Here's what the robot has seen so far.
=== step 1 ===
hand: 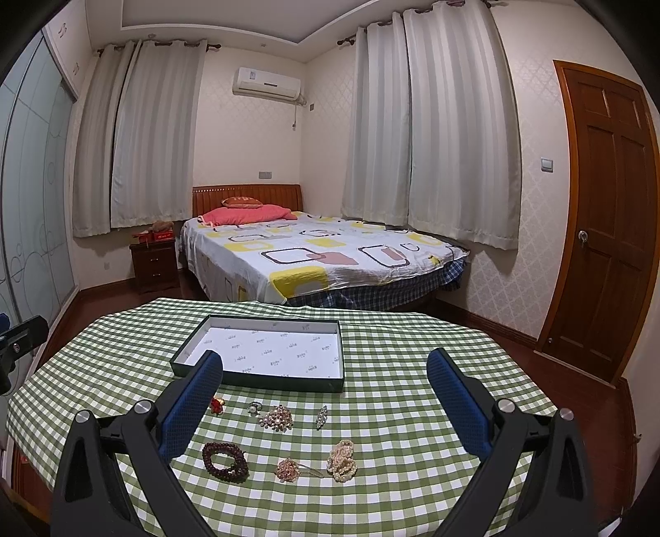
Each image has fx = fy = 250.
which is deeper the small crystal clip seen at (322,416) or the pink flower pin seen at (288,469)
the small crystal clip
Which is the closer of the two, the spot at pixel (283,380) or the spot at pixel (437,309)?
the spot at pixel (283,380)
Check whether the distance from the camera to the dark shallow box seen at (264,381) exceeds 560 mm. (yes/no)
no
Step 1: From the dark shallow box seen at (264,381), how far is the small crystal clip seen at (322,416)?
115 mm
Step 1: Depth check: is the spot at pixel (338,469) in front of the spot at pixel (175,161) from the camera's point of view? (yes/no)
yes
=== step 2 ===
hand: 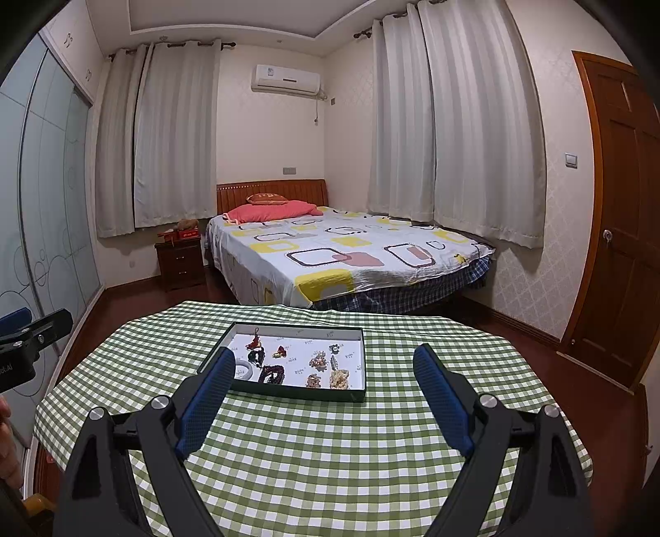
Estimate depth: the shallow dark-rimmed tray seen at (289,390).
410 mm
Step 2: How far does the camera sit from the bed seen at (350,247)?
1198 mm
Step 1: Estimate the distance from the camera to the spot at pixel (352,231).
1764 mm
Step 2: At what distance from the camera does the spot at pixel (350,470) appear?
282 mm
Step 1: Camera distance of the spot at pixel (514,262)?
1283 mm
